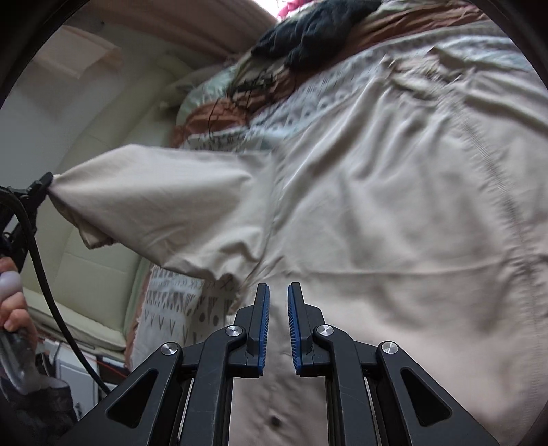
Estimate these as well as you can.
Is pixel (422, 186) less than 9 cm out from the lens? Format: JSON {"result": false}
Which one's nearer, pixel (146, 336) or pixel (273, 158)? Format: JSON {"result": "pixel (273, 158)"}
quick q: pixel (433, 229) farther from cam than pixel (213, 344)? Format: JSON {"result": true}
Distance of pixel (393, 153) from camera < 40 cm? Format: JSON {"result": true}
